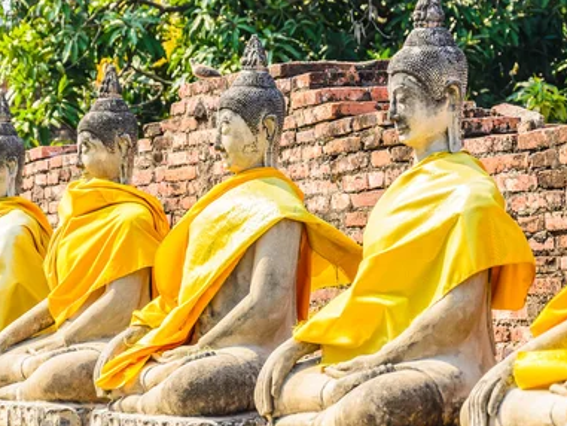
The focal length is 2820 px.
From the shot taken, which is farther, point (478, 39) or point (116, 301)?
point (478, 39)

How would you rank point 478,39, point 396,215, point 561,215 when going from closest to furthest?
1. point 396,215
2. point 561,215
3. point 478,39

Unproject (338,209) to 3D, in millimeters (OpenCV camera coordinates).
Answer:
(282, -19, 14451)

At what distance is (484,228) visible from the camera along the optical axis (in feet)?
32.9

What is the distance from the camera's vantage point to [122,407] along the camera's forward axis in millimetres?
12191

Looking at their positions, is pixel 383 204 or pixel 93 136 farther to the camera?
pixel 93 136

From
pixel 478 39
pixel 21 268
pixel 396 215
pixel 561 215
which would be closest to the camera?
pixel 396 215

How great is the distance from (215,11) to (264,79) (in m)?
7.07

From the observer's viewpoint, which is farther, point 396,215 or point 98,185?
point 98,185

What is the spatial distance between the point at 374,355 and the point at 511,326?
274cm

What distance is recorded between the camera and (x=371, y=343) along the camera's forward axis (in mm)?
10386

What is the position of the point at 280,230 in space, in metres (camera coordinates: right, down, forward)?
(-0.01, 0.07, 11.68)

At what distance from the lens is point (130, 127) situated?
14.2 meters

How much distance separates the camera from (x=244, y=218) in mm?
11863

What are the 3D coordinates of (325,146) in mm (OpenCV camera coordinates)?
(217, -344, 14670)

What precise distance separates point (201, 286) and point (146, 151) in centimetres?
543

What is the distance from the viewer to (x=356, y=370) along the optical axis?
401 inches

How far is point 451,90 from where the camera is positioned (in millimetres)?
10638

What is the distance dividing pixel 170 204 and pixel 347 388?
6.89 meters

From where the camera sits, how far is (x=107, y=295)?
13.5m

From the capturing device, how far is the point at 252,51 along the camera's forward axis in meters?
12.6

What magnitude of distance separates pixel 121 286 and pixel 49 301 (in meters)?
0.55

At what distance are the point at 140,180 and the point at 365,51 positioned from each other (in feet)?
8.94
